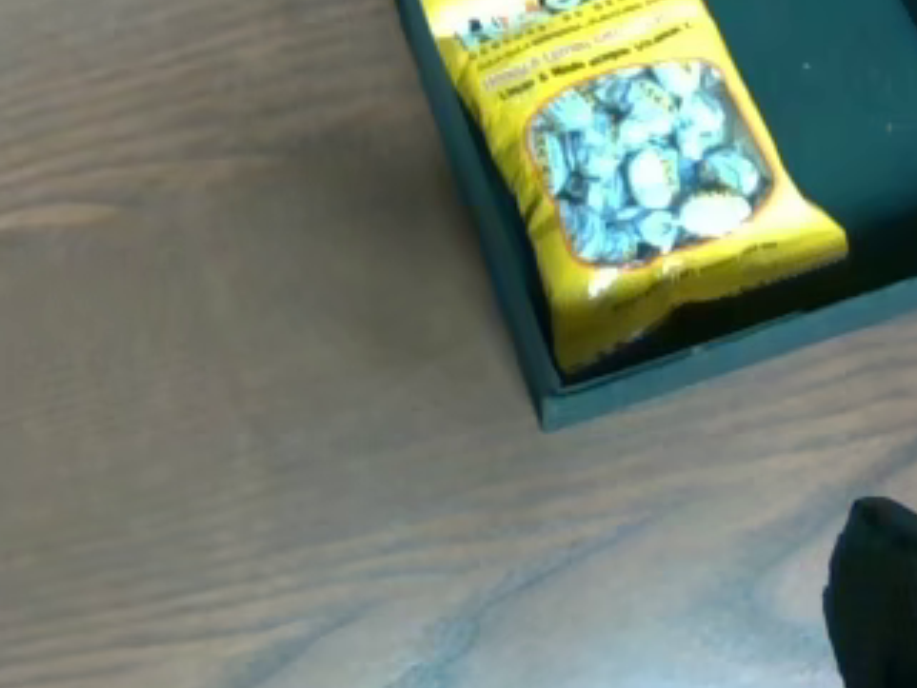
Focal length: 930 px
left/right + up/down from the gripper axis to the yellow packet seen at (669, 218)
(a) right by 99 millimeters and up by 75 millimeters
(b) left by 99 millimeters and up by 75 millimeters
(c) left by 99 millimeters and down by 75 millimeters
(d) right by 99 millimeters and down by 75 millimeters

(d) right by 99 millimeters and down by 75 millimeters

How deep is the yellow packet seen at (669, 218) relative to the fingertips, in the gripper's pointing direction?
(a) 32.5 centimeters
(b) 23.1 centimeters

(b) 23.1 centimeters

